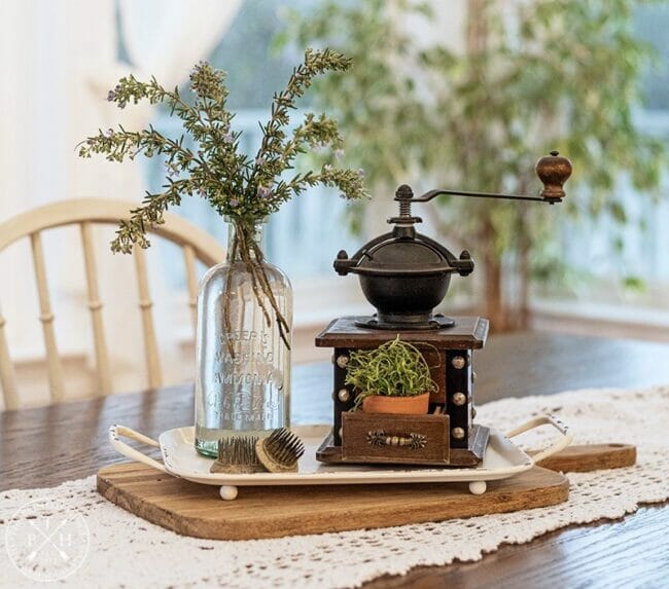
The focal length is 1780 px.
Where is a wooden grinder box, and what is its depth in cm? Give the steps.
Location: (409, 430)
Edge pixels: (332, 417), (472, 384)
Size in pixels = √((472 − 332)² + (417 − 384)²) = 144 px
True size ≈ 14.2 cm
Distance from the camera = focal length × true size ÷ size in pixels = 1780 × 14.2 ÷ 144 = 175.5 cm
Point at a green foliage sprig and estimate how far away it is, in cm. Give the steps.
Location: (225, 159)
Edge pixels: (81, 155), (359, 170)
Size in pixels = √((359 − 81)² + (170 − 155)²) = 278 px
True size ≈ 27.3 cm
Distance from the camera = focal length × true size ÷ size in pixels = 1780 × 27.3 ÷ 278 = 174.8 cm
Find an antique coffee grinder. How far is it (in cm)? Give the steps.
Location: (436, 336)
Edge pixels: (381, 463), (458, 191)
Size in pixels = √((458 − 381)² + (463 − 191)²) = 283 px
True size ≈ 28.1 cm
Distance from the camera = focal length × true size ÷ size in pixels = 1780 × 28.1 ÷ 283 = 176.7 cm
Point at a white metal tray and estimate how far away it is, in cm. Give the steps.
Location: (335, 474)
Edge pixels: (115, 449), (569, 443)
Size in pixels = √((569 − 115)² + (449 − 443)²) = 454 px
True size ≈ 44.5 cm
Distance from the camera = focal length × true size ÷ size in pixels = 1780 × 44.5 ÷ 454 = 174.5 cm
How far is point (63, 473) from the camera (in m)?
1.86
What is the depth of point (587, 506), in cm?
174.7
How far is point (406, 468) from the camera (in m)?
1.73
